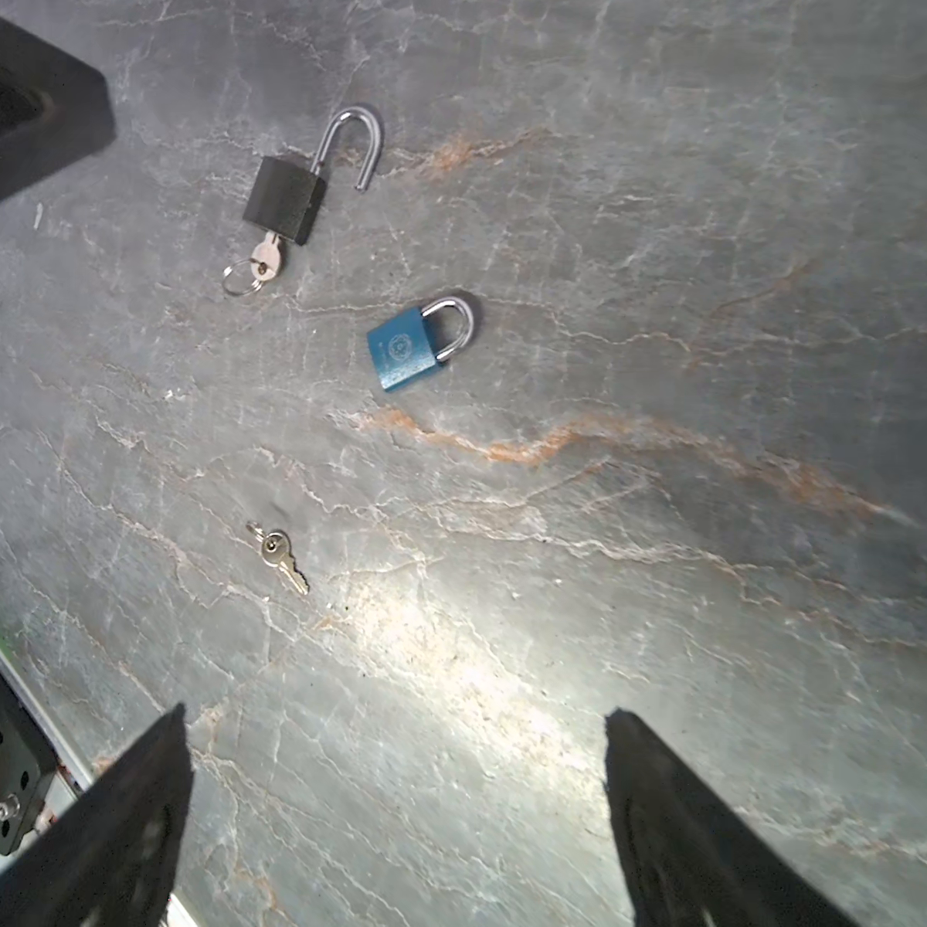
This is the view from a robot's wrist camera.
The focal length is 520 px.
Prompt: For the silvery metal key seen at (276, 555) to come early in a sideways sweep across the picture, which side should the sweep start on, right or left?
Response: left

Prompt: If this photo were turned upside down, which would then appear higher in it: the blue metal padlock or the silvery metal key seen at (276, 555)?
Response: the silvery metal key

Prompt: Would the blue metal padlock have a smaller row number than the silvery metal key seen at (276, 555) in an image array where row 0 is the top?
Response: yes

